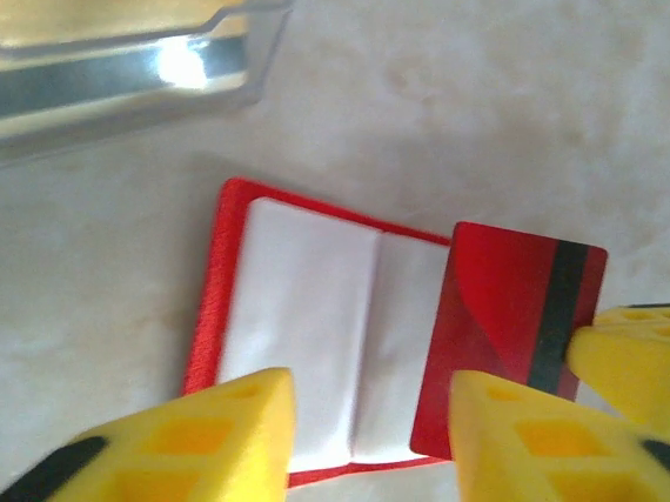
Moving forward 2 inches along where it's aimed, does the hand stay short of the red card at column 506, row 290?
yes
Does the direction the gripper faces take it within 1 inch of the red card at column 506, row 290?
no
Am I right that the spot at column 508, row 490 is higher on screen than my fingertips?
no
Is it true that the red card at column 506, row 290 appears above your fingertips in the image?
yes
